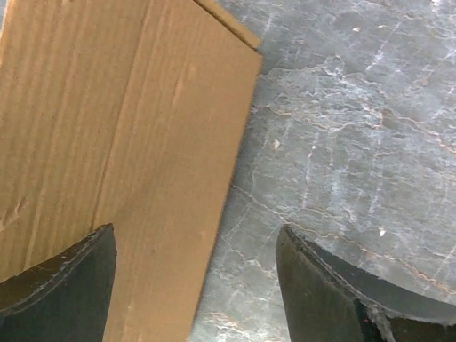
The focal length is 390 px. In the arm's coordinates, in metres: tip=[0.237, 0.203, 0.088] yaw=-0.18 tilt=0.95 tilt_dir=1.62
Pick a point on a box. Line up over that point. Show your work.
Box: pixel (129, 60)
Spot straight below the gripper: (238, 220)
Error right in the image ~ -0.017 m
Error up in the image ~ 0.062 m
Image right, in the arm's axes = (cos(yaw), sin(yaw)) = (cos(-0.18), sin(-0.18)) = (0.984, -0.179)
Image up, in the arm's axes = (-sin(yaw), cos(yaw)) = (0.179, 0.984)
Move = error right * image right + error up * image up = -0.017 * (0.984, -0.179) + 0.062 * (0.179, 0.984) = (-0.006, 0.064) m
Target = tip + move = (0.237, 0.203) + (-0.006, 0.064) = (0.231, 0.267) m
Length of the move = sqrt((-0.006)**2 + 0.064**2) = 0.064 m
Already lined up (within 0.02 m)? 0.064 >= 0.02, so no
